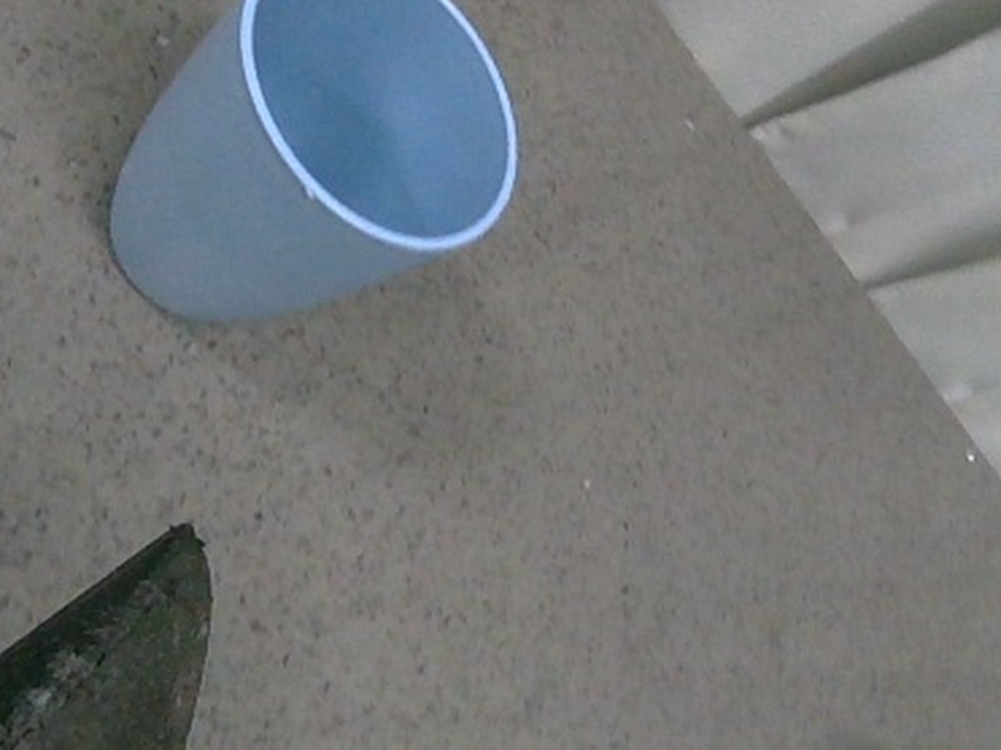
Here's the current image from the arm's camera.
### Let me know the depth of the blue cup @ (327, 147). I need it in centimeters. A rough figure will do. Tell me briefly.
The camera sees the blue cup @ (327, 147) at a depth of 32 cm.

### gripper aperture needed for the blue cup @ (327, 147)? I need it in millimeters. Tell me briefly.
The span of the blue cup @ (327, 147) from edge to edge is 72 mm.

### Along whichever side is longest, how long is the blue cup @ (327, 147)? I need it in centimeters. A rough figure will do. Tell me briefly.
At full length, the blue cup @ (327, 147) measures close to 11 cm.

